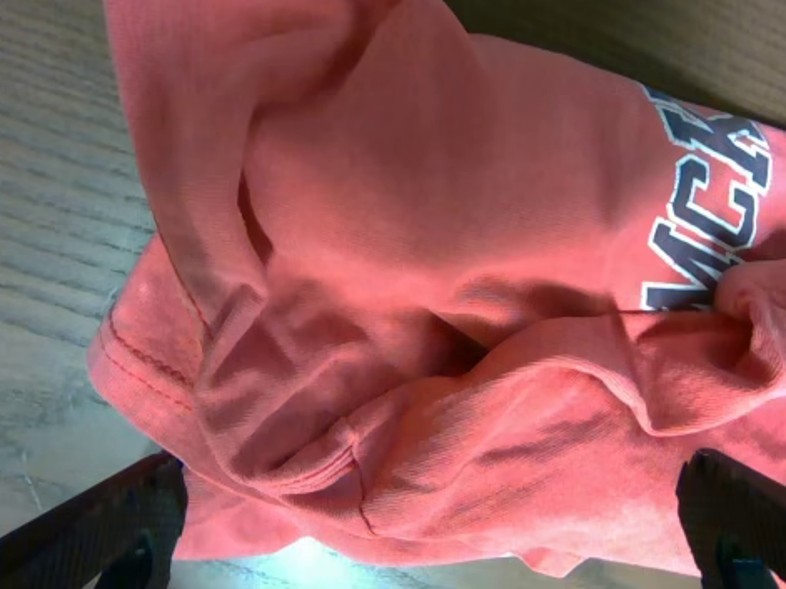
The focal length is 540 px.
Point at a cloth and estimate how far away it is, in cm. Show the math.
Location: (504, 281)
Edges: (520, 555), (543, 51)
Size in the image = sqrt((543 - 520)^2 + (555 - 51)^2) = 505 px
Physical size ≈ 13.2 cm
Distance = focal length * physical size / size in the image = 540 * 13.2 / 505 = 14.1 cm
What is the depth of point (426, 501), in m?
0.13
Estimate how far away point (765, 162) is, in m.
0.15
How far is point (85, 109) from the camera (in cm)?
13.3
